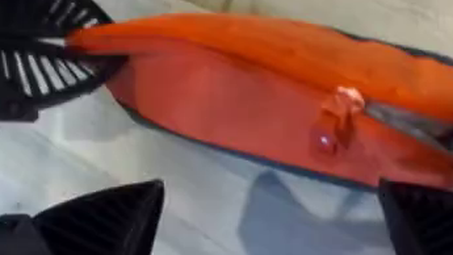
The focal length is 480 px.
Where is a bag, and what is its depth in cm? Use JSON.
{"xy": [231, 75], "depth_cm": 22.6}
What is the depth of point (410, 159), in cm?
21.0
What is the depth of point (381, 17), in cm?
28.2
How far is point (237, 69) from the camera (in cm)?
22.2
